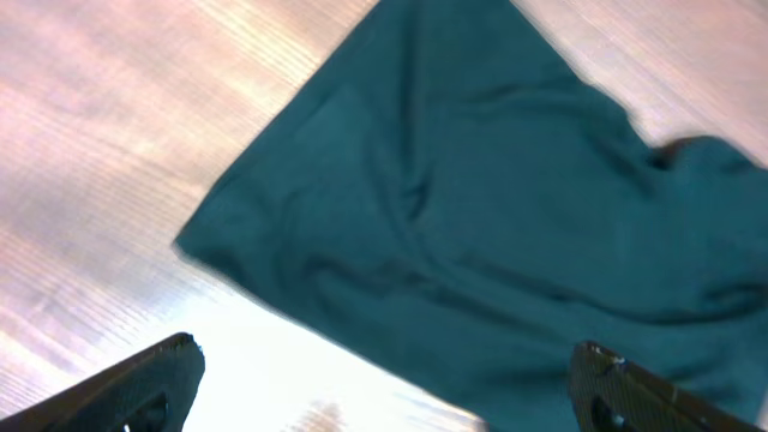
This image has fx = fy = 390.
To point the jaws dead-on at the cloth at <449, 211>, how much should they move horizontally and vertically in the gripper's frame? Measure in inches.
right: 2.5; down: 3.8

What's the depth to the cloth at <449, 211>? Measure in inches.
15.4

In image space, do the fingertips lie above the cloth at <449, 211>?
no

